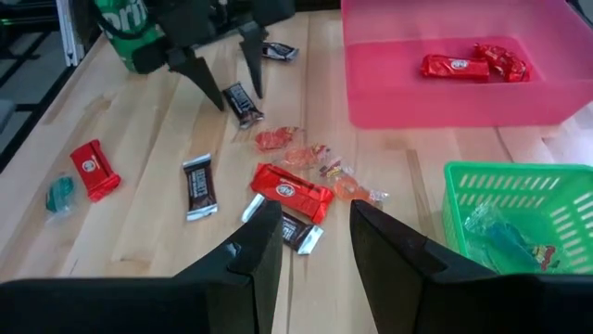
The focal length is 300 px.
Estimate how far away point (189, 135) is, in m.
0.372
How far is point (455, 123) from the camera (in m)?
0.332
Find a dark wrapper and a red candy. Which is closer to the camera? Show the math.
Dark wrapper: at (196, 167), depth ~ 33.8 cm
Red candy: at (308, 198), depth ~ 29.0 cm
Comparison: 29.0 < 33.8
Closer to the camera: red candy
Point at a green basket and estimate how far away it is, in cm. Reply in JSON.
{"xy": [540, 194], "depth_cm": 25.5}
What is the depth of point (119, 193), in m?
0.333
